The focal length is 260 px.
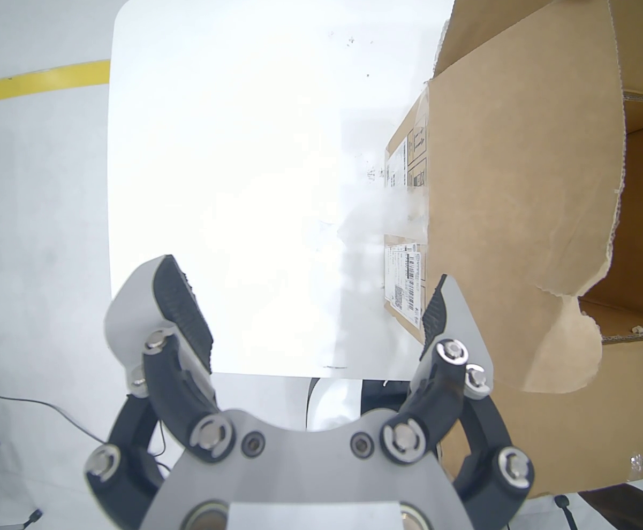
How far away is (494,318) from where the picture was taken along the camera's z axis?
164 mm

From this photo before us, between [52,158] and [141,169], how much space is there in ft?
3.420

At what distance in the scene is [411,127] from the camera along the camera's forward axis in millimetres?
258

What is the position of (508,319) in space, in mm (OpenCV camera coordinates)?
(114, 33, 157)

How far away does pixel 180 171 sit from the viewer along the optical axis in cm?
37.4

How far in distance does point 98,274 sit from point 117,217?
84.6 cm

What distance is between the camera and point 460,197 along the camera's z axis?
0.191m

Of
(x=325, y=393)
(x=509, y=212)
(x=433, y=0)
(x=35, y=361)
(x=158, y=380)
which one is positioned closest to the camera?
(x=158, y=380)

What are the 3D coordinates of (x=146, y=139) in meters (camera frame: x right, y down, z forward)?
(-0.268, -0.193, 0.368)

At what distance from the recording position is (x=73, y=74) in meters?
0.901

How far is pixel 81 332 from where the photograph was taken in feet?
3.241

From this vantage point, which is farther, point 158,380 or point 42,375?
point 42,375

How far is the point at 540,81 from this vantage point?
13.5cm

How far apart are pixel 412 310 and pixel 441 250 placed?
8.4cm

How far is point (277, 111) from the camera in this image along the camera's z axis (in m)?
0.368

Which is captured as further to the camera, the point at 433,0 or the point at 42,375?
the point at 42,375

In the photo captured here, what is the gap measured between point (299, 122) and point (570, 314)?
1.224 feet

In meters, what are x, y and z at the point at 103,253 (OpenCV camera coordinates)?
(-0.882, -0.045, 0.966)

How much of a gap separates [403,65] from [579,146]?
1.106 feet

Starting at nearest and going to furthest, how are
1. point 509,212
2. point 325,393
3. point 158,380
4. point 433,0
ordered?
point 158,380, point 509,212, point 433,0, point 325,393

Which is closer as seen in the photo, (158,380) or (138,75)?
(158,380)

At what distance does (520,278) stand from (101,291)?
1317mm

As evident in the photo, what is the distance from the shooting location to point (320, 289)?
0.392 m
